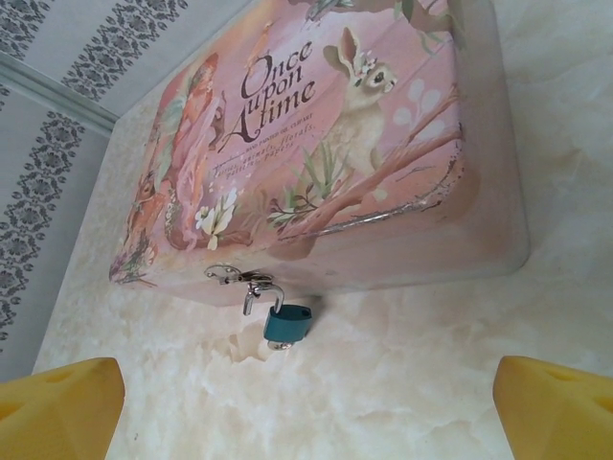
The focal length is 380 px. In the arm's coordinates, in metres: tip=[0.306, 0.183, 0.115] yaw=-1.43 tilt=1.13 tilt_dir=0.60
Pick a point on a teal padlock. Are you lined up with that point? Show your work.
Teal padlock: at (288, 325)
Going straight down, the gripper lands at: (472, 400)
Error right in the picture ≈ -0.087 m
Error up in the picture ≈ 0.044 m
Picture right, in the arm's axes = (cos(yaw), sin(yaw)) = (cos(-1.43), sin(-1.43)) = (0.140, -0.990)
Picture up, in the arm's axes = (-sin(yaw), cos(yaw)) = (0.990, 0.140)
Move = error right * picture right + error up * picture up = -0.087 * (0.140, -0.990) + 0.044 * (0.990, 0.140) = (0.031, 0.092) m
Goal = tip + move = (0.306, 0.183) + (0.031, 0.092) = (0.337, 0.275) m
Distance to move = sqrt(0.031^2 + 0.092^2) = 0.097 m
Lined up (within 0.02 m)? 0.097 >= 0.02, so no
